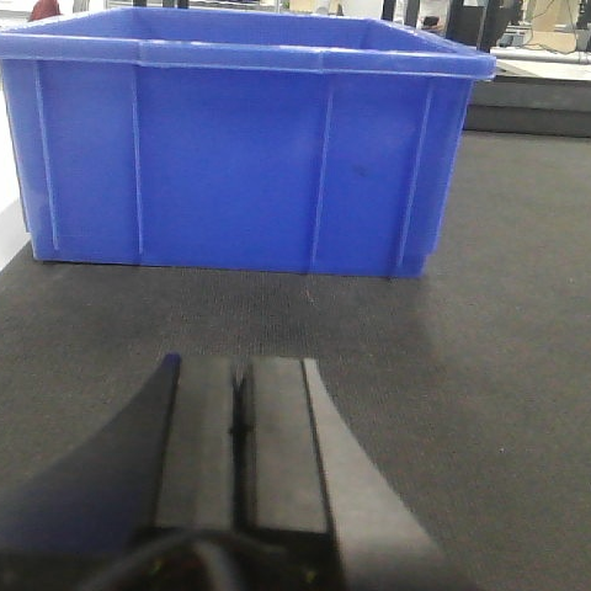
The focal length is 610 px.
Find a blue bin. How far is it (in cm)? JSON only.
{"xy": [227, 160], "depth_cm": 43.9}
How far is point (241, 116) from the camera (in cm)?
42.4
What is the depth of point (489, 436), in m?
0.318
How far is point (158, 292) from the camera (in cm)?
44.7
